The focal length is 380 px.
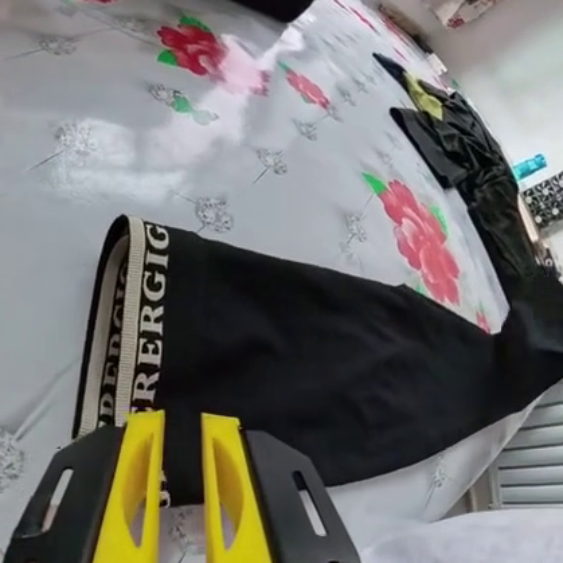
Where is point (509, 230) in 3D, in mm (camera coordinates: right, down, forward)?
(639, -183, 1012)

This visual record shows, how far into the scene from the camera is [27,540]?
0.171 feet

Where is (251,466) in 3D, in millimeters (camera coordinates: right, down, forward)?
(-7, 48, 91)

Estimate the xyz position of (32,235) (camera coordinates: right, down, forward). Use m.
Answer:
(-0.157, -0.041, 0.218)

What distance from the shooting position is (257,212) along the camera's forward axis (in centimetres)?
37.0

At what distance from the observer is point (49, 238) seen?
22.4 cm

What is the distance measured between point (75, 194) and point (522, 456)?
277.9cm

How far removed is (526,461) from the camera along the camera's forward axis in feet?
6.825

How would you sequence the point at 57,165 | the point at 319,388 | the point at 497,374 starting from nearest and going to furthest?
1. the point at 57,165
2. the point at 319,388
3. the point at 497,374

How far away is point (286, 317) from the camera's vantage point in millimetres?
315

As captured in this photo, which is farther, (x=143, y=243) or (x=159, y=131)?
(x=159, y=131)

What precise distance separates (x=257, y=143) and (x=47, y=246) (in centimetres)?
27.5

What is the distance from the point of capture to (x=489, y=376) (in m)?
0.535

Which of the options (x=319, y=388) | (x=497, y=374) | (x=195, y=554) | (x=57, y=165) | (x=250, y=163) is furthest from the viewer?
(x=497, y=374)

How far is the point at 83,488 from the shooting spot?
0.230 ft

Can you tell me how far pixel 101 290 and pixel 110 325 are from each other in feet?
0.088

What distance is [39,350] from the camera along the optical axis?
188mm

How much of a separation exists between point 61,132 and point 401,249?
44.1 centimetres

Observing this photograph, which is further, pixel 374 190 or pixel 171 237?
pixel 374 190

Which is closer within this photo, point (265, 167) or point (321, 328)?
point (321, 328)

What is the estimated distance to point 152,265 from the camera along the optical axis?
219 mm

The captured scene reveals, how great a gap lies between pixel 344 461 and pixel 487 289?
0.660m

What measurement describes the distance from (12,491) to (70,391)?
0.067m
